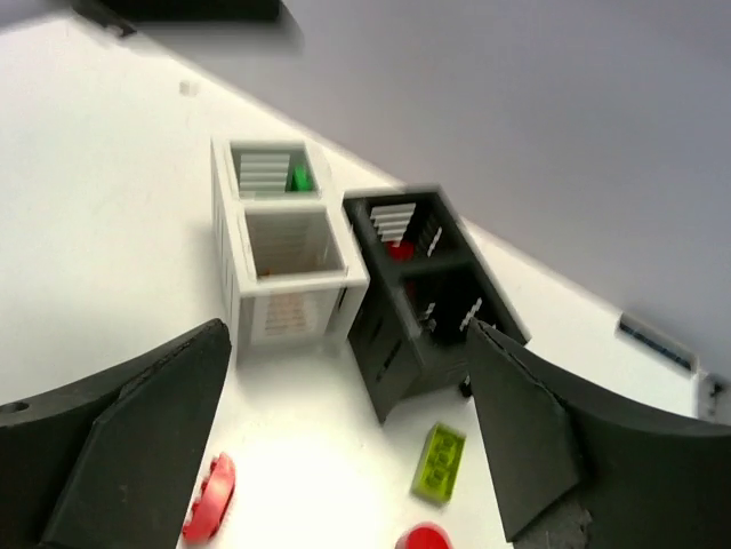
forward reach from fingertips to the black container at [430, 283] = 18.3 centimetres
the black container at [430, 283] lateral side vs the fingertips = Right
